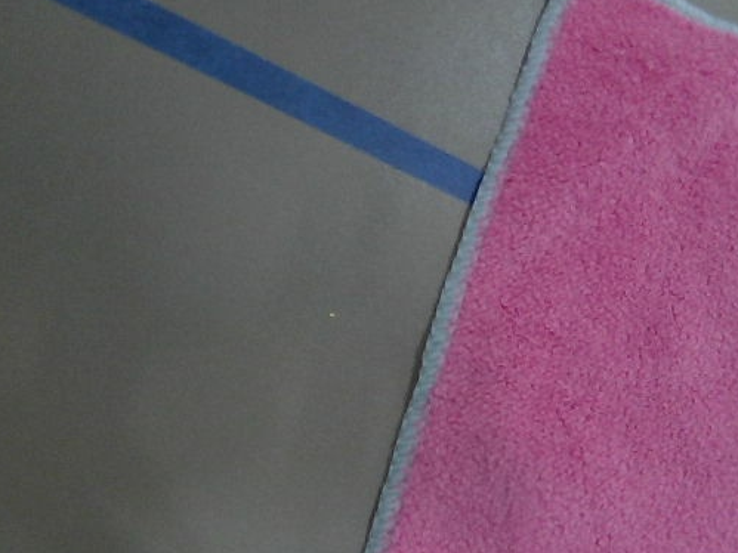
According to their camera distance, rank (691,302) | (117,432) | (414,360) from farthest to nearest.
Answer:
(691,302) → (414,360) → (117,432)

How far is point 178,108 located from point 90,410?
2.78 inches

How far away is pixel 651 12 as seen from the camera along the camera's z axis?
0.21m

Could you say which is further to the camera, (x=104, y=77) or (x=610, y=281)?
(x=610, y=281)

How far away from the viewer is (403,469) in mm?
169

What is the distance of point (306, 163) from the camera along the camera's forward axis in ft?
0.56

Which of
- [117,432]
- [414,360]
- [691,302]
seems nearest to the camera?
[117,432]

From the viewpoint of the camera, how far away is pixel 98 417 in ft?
0.49

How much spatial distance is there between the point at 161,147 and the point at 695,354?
15.6cm

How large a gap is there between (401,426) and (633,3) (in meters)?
0.14

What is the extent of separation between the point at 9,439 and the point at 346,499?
0.248 ft

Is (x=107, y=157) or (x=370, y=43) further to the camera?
(x=370, y=43)

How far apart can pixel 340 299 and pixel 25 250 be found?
0.07m

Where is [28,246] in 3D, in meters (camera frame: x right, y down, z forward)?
(-0.072, -0.006, 0.149)

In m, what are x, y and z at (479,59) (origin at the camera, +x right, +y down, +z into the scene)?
(0.030, -0.059, 0.188)

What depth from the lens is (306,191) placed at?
0.17 metres

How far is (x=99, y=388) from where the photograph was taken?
0.15m

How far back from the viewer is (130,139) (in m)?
0.16

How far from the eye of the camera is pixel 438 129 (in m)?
0.18

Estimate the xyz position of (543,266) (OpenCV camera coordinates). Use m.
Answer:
(0.047, -0.003, 0.185)

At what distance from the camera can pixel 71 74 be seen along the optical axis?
0.15 metres

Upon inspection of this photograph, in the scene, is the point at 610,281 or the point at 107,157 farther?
the point at 610,281

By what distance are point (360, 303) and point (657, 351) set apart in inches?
3.49
